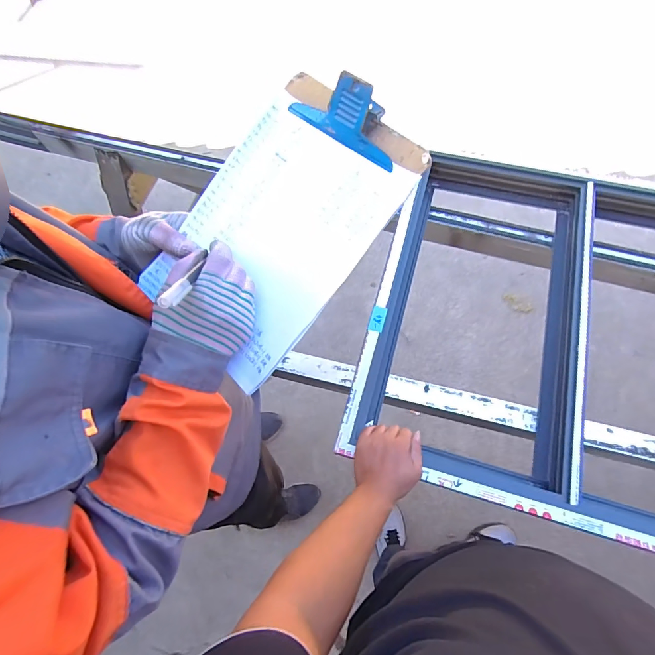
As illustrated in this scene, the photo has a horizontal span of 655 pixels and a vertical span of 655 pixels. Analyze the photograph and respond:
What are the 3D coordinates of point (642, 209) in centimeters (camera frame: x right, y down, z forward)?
(69.4, -26.1, 82.6)

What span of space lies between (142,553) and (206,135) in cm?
233.4

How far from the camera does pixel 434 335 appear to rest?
154.4 centimetres

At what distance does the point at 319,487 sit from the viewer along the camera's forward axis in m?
1.386

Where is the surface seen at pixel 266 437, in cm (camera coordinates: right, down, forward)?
(-22.8, 41.3, 141.2)

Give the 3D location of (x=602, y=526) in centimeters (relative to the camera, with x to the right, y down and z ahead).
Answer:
(41.2, 29.8, 56.1)

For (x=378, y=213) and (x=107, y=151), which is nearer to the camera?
(x=378, y=213)

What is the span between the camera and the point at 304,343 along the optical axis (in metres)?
1.534

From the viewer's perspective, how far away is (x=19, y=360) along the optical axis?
27.0cm

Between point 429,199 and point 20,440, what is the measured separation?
2.809ft

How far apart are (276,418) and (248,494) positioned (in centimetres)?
75.7

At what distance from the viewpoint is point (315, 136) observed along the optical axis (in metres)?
0.428

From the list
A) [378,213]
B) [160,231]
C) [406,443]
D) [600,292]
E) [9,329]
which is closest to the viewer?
[9,329]

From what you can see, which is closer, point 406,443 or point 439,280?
point 406,443

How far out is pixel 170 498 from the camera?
0.337m

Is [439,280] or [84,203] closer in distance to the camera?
[439,280]

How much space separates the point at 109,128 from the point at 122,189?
121.0 centimetres

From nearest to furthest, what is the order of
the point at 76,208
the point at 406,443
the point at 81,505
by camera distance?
1. the point at 81,505
2. the point at 406,443
3. the point at 76,208

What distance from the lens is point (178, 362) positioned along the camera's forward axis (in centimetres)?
35.9

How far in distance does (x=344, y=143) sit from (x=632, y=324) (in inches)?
66.29

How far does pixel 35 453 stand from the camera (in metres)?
0.266

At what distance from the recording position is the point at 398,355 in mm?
1475

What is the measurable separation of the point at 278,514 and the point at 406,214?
3.253 feet
